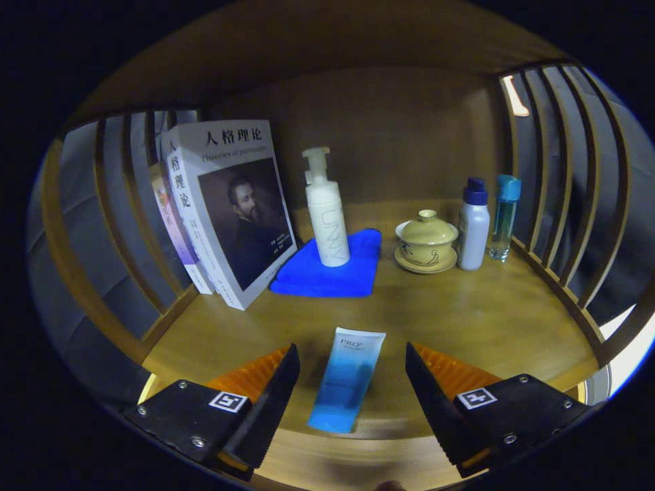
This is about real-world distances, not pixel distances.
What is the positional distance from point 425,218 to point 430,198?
0.109 meters

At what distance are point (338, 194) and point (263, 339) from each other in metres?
0.220

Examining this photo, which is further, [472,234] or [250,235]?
[250,235]

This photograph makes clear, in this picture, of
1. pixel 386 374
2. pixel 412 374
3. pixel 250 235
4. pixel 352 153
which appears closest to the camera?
pixel 412 374

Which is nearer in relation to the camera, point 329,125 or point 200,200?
point 200,200

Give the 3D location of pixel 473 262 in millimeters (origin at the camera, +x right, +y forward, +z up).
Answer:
(194, 253, -24)

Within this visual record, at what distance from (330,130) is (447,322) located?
35.6 centimetres

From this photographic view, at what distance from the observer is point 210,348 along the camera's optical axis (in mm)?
211

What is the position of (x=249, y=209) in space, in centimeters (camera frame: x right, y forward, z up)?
(-10.4, 28.2, 5.5)

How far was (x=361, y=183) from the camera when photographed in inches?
14.19

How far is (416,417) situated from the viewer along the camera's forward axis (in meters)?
0.109

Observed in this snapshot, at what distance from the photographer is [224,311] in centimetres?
27.5

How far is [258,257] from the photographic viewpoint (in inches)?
11.96

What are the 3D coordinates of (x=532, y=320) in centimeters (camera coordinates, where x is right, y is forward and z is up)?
(22.3, 15.2, -9.3)

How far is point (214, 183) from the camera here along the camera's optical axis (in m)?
0.224

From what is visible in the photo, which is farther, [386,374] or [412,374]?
[386,374]

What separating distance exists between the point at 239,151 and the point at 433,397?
0.328 metres

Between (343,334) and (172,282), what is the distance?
268mm

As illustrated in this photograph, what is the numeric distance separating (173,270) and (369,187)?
35.3 cm

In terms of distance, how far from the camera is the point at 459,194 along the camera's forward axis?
0.328m

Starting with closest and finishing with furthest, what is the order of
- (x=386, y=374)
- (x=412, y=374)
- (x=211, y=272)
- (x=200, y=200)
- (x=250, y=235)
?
1. (x=412, y=374)
2. (x=386, y=374)
3. (x=200, y=200)
4. (x=211, y=272)
5. (x=250, y=235)

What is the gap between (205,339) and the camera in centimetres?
22.5

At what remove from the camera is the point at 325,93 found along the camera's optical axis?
29.0cm
